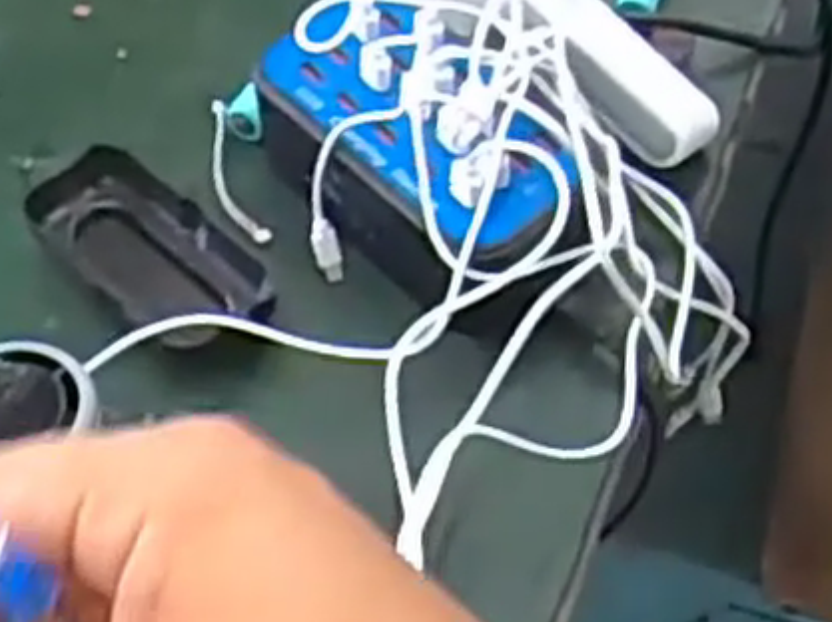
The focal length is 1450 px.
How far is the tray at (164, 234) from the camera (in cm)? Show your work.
Edges: (70, 162), (260, 321)
True size ≈ 9.9 cm
Size in pixels = √((260 − 70)² + (321 − 162)²) = 248 px
Depth = focal length × true size / size in pixels = 1450 × 9.9 / 248 = 57.9 cm
